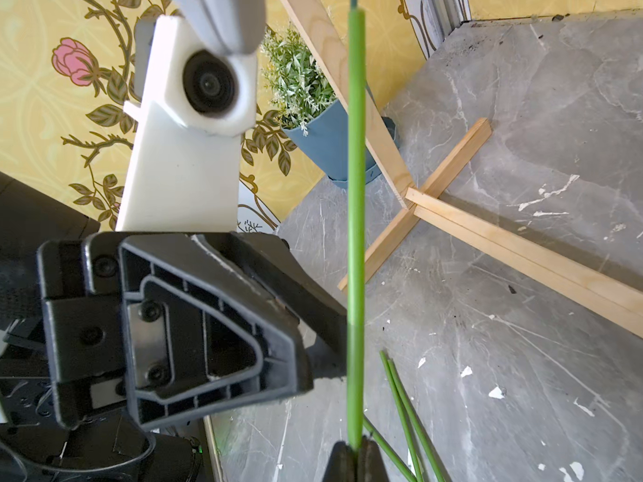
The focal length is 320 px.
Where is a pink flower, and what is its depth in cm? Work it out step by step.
Pixel: (73, 59)
Edges: (66, 76), (87, 49)
Apparent size = sqrt((87 - 66)**2 + (76 - 49)**2) = 34 px
Actual size ~ 4.2 cm
Distance from the camera = focal length * actual size / apparent size = 320 * 4.2 / 34 = 39.5 cm
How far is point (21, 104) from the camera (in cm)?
40.3
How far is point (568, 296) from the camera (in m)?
0.254
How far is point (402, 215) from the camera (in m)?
0.385
